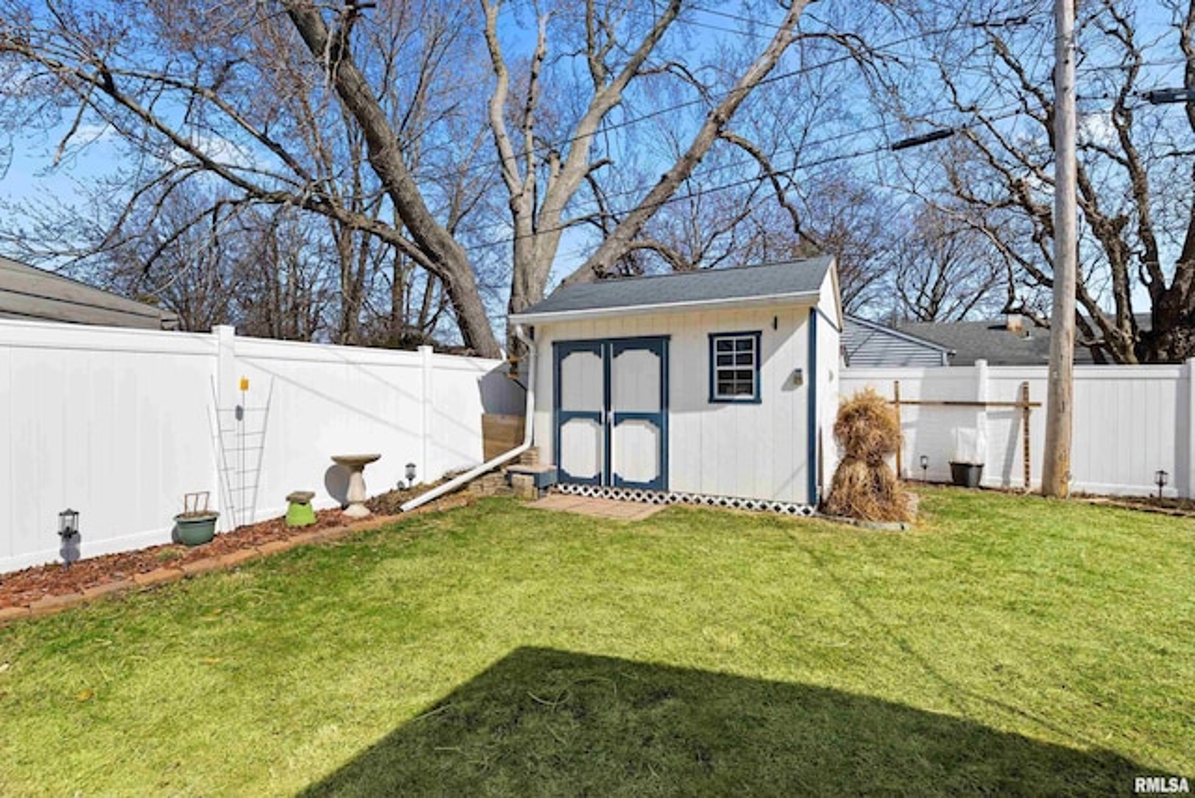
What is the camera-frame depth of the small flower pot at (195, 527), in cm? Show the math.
Edges: (173, 529), (216, 529)
Actual size across the view ≈ 34.8 cm
Size in the image = 216 - 173 = 43 px
Focal length ≈ 540 px
Depth = focal length × actual size / size in the image = 540 × 34.8 / 43 = 437.0 cm
